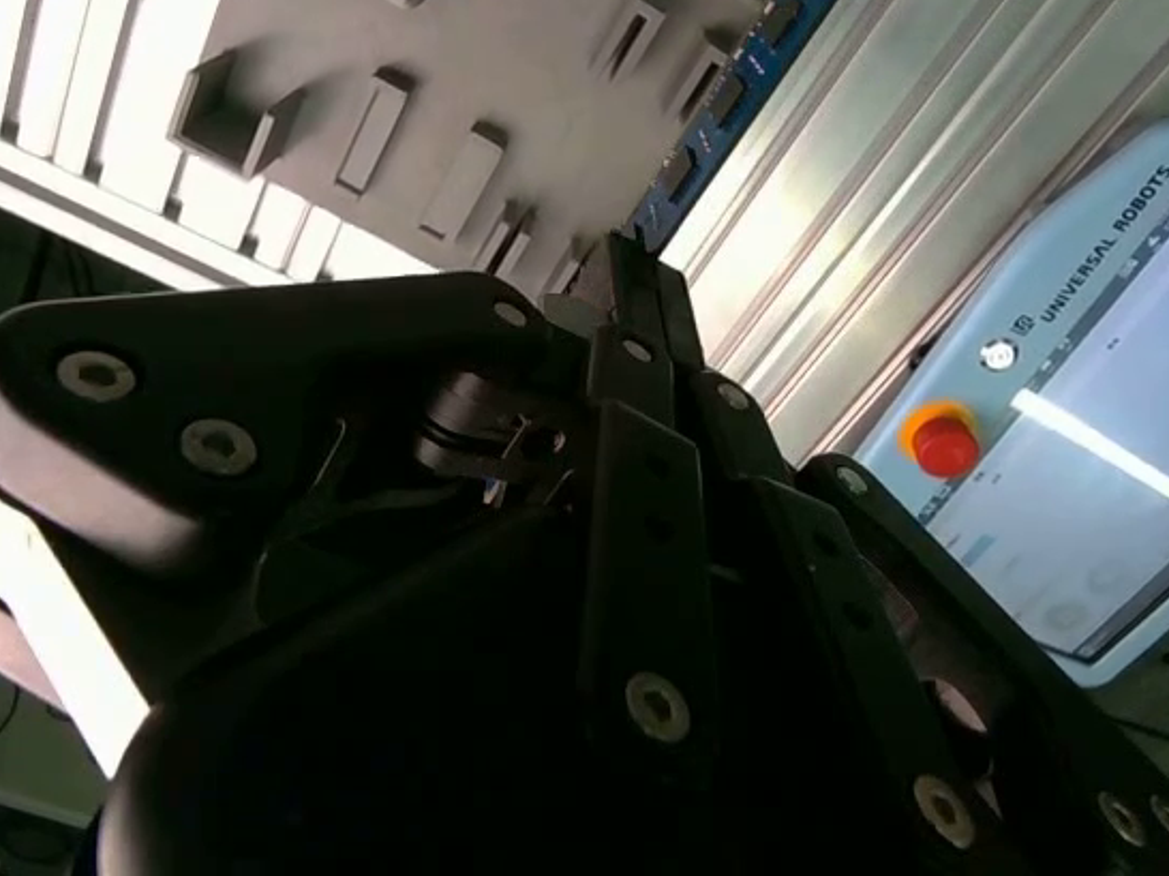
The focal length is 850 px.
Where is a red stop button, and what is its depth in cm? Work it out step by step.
Pixel: (945, 446)
Endpoints: (916, 462), (972, 434)
Size in pixels = sqrt((972 - 916)^2 + (462 - 434)^2) = 63 px
True size: about 2.8 cm
Depth = focal length * true size / size in pixels = 850 * 2.8 / 63 = 37.8 cm
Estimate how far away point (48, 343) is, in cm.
7.3
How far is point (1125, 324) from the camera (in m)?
0.39
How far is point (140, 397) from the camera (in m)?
0.07
